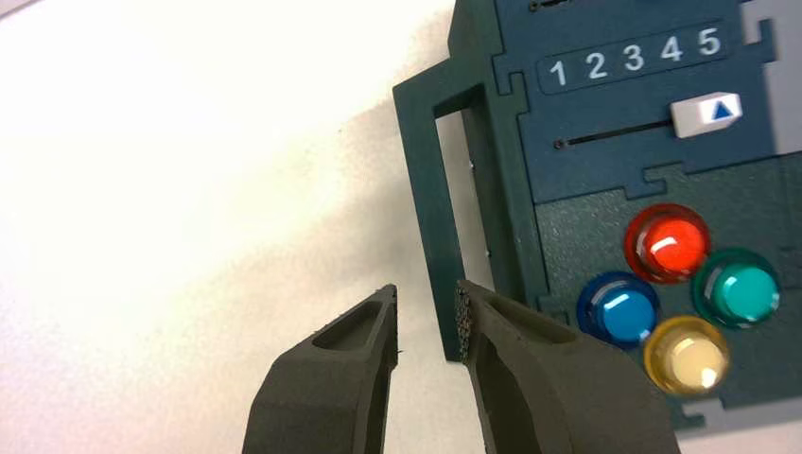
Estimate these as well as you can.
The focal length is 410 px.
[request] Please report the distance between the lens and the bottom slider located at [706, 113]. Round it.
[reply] Around 15 cm.
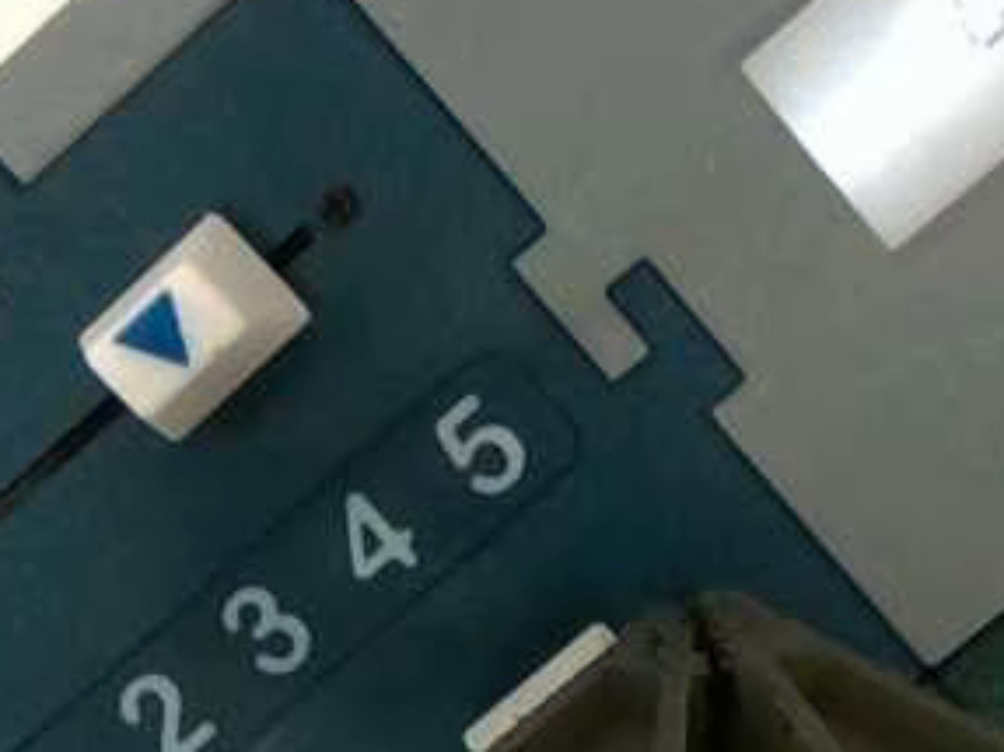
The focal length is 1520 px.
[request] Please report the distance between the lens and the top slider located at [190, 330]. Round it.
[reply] Around 14 cm.
